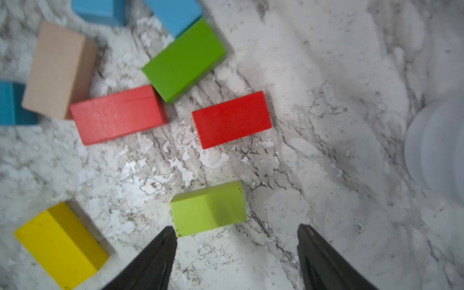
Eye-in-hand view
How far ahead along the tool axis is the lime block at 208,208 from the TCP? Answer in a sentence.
The lime block at 208,208 is 3.6 cm ahead.

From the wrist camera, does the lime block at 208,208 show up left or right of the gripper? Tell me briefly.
Left, I think.

